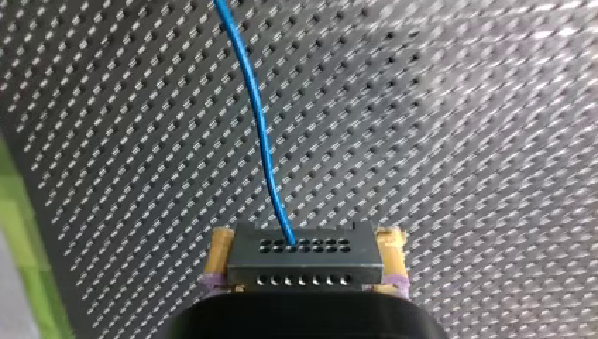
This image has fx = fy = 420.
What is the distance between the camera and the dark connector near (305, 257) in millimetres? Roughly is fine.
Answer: 112 mm
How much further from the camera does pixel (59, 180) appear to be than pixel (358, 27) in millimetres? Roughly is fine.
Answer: 75 mm
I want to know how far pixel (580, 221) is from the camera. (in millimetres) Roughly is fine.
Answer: 402 mm
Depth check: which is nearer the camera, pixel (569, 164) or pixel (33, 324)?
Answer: pixel (569, 164)
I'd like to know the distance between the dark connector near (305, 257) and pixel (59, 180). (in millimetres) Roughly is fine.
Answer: 396 mm
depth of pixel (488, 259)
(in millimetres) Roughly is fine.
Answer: 426 mm
